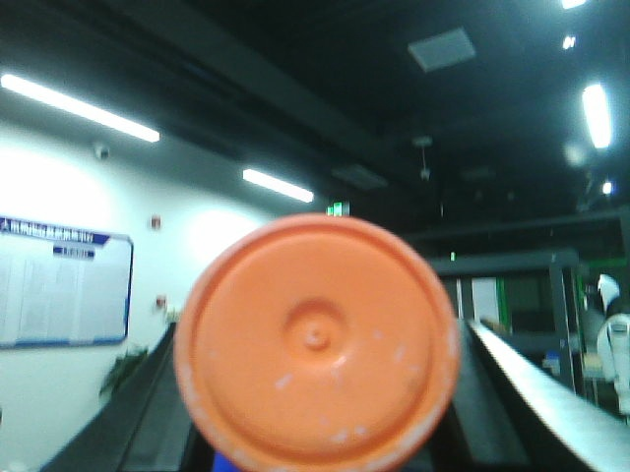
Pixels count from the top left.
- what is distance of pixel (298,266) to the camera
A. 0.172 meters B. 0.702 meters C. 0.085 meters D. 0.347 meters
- C
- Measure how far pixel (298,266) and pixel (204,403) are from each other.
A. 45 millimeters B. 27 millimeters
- B
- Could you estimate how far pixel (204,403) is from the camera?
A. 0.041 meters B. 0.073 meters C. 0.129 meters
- B
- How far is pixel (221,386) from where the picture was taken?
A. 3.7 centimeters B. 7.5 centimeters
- B
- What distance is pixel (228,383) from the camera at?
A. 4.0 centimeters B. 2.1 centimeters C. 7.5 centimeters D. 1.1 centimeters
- C
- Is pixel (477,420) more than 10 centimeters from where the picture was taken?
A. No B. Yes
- A
